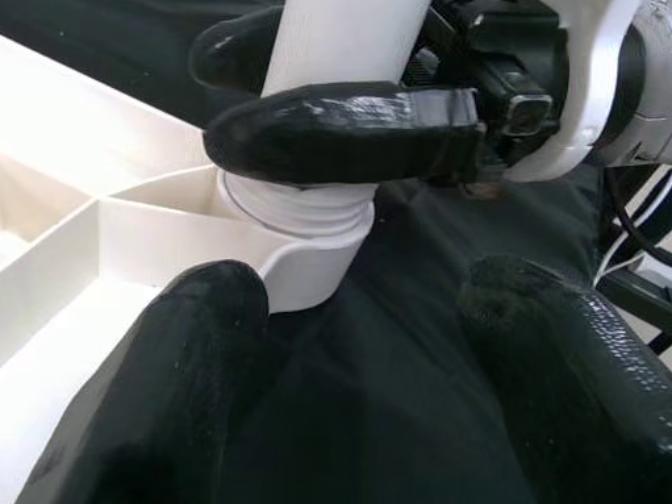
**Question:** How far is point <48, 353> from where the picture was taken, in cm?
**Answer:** About 15.1 centimeters.

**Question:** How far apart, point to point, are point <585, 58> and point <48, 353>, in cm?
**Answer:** About 17.8 centimeters.

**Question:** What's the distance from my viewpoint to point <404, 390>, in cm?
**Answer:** About 18.4 centimeters.

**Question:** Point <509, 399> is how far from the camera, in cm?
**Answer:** About 8.1 centimeters.

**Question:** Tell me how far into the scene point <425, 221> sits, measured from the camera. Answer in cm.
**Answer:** About 25.7 centimeters.

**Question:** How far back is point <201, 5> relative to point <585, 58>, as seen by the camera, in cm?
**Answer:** About 19.4 centimeters.

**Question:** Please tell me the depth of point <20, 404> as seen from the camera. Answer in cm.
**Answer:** About 13.9 centimeters.

